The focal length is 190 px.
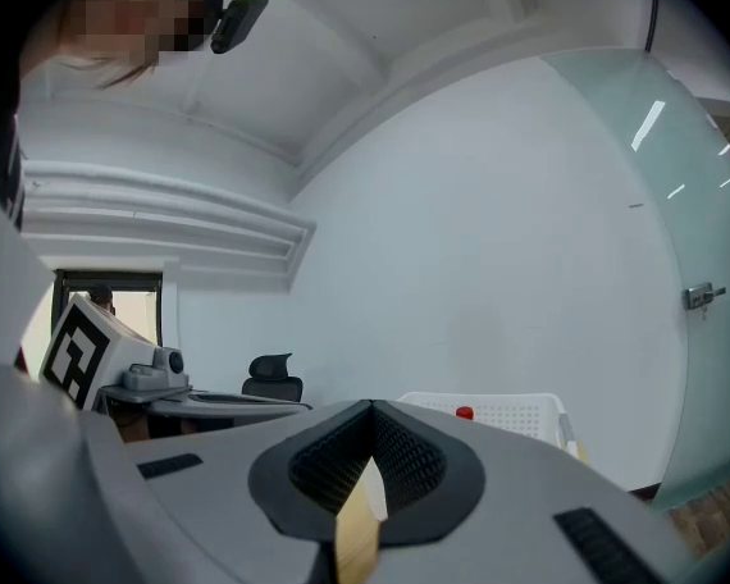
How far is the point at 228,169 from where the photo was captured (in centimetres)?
150.5

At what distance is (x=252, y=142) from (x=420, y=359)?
264.1 centimetres

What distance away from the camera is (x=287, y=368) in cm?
176.5

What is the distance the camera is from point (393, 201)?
3.670 feet

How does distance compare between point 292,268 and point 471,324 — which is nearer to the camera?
point 471,324

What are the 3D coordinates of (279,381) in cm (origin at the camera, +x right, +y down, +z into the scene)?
(-51.2, 52.5, 104.5)

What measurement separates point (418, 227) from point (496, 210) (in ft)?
1.330

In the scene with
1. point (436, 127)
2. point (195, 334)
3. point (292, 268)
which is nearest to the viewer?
point (436, 127)

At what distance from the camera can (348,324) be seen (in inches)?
50.75

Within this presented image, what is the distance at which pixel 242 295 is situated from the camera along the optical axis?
150.0 cm

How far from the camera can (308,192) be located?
5.668 ft

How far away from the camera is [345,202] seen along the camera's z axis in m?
1.385

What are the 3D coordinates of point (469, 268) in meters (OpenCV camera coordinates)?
(0.485, -0.114, 0.836)

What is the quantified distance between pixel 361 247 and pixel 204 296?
1249mm

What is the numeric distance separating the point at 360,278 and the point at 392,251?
27.7cm

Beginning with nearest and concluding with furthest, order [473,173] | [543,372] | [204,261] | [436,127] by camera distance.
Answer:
[543,372]
[473,173]
[436,127]
[204,261]

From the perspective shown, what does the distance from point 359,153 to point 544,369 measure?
1771 millimetres

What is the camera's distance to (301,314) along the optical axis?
1.644 meters

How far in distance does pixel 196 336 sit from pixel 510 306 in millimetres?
1931

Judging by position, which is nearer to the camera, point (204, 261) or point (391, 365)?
point (391, 365)

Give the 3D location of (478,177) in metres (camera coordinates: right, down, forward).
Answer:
(0.558, -0.581, 0.811)

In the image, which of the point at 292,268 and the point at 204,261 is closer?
the point at 204,261

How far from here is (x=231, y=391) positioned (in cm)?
123.5
